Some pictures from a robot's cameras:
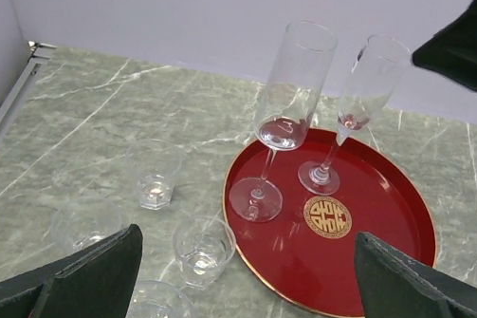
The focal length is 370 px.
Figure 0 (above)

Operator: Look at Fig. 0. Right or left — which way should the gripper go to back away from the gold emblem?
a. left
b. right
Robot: a.
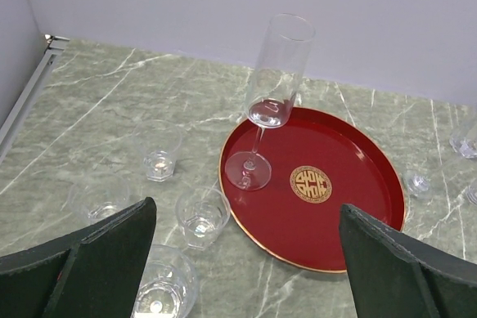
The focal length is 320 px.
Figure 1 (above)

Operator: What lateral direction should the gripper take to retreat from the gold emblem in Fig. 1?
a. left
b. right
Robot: a.
